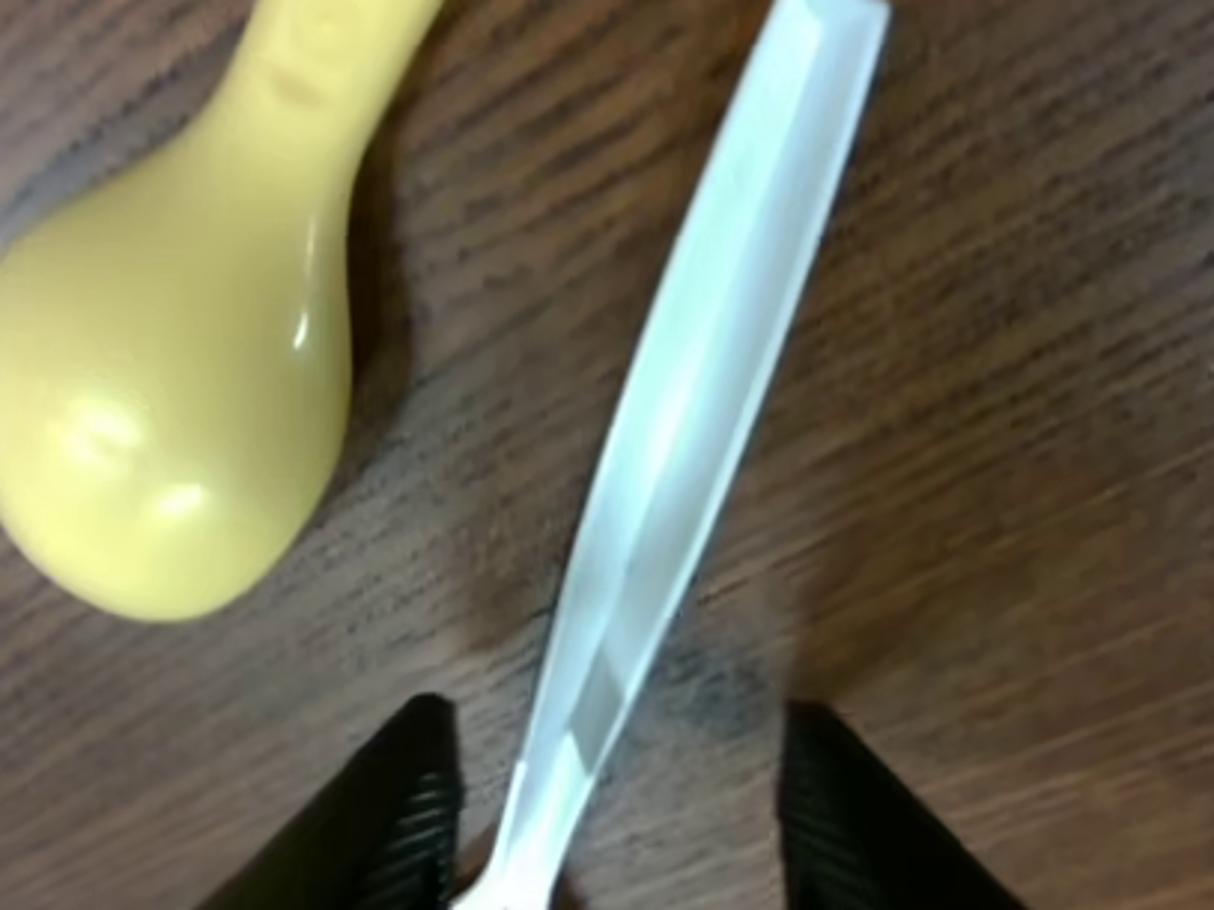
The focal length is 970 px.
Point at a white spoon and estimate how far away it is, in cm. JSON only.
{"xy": [762, 201], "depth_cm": 7.8}
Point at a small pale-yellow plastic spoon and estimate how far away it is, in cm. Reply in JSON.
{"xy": [159, 320], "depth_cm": 7.8}
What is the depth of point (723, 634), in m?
0.098
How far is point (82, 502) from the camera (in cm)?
8.5
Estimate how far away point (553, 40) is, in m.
0.077
